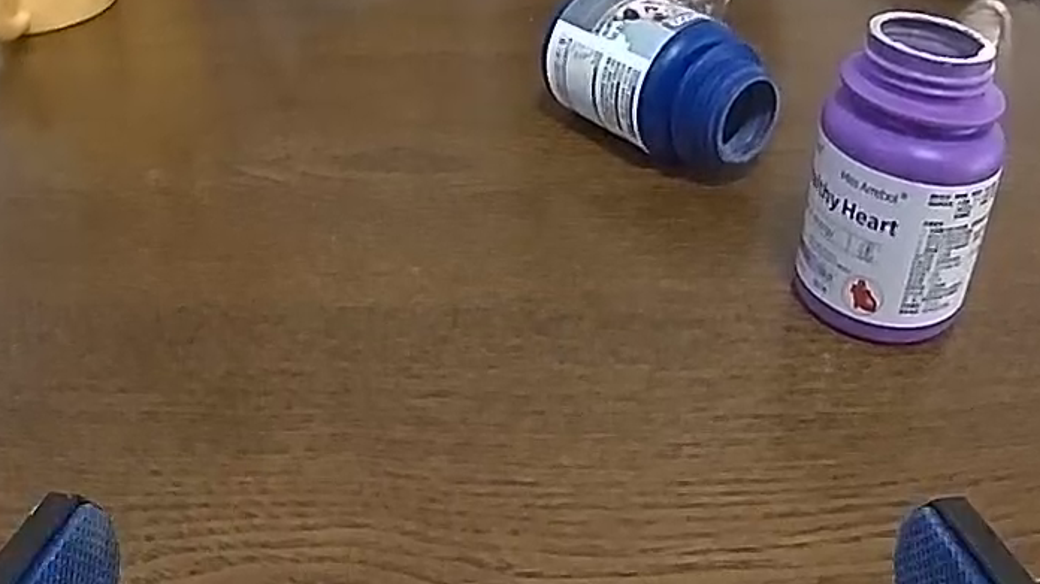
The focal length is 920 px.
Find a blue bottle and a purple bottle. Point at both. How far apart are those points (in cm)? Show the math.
Blue bottle: at (661, 82), depth: about 35.6 cm
Purple bottle: at (907, 182), depth: about 25.5 cm
Gap in the image plane: about 7.3 cm
Depth gap = 35.6 - 25.5 = 10.1 cm
Distance = sqrt(gap in the image plane^2 + depth gap^2) = sqrt(7.3^2 + 10.1^2) = 12.5 cm
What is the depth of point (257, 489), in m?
0.244
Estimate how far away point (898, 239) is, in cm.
26.6
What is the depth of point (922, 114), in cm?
24.8
